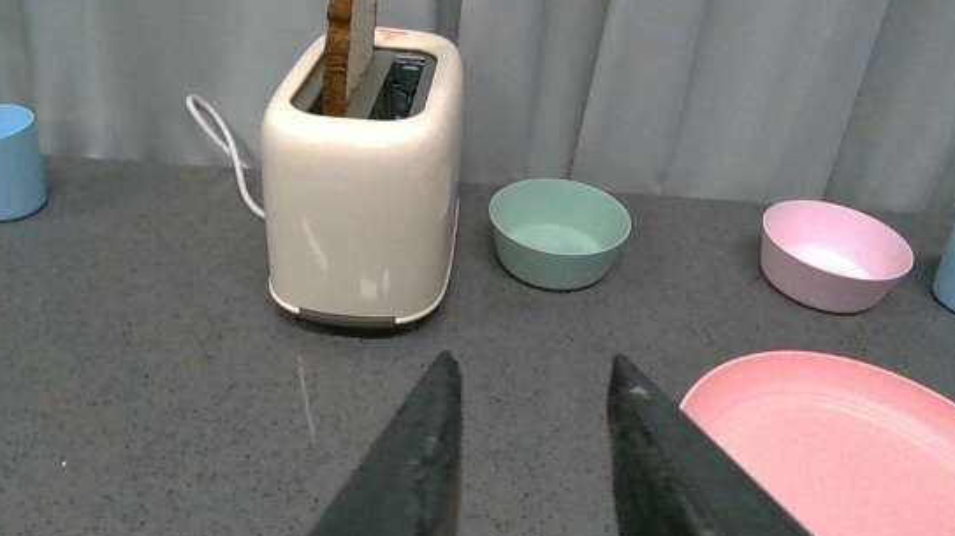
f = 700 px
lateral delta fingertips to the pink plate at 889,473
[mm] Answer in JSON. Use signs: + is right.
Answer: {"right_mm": 255}
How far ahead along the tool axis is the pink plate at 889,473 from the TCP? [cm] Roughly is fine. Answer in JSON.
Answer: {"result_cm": 22}
